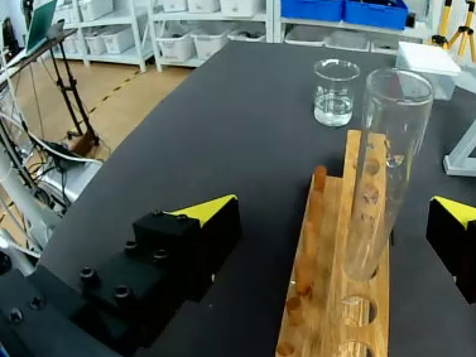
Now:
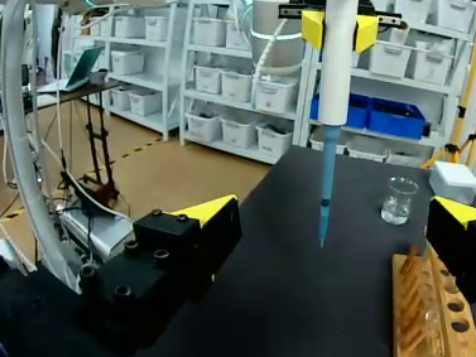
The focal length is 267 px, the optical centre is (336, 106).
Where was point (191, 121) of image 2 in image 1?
[163, 45]
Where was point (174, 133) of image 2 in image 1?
[151, 61]
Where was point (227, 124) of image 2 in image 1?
[199, 38]
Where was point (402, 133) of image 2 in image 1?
[382, 23]
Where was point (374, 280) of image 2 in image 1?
[279, 215]
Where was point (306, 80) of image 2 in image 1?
out of view
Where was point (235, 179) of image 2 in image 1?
hidden
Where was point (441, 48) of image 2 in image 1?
out of view
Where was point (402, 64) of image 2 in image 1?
out of view
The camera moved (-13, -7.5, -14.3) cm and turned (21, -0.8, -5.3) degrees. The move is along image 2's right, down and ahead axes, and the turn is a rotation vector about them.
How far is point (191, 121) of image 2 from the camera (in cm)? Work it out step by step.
In image 1: (163, 45)
Lens distortion: too large to triangulate
Depth by eye ≈ 216.1 cm
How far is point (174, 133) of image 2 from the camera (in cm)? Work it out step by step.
In image 1: (151, 61)
Lens distortion: too large to triangulate
Depth by eye ≈ 247.4 cm
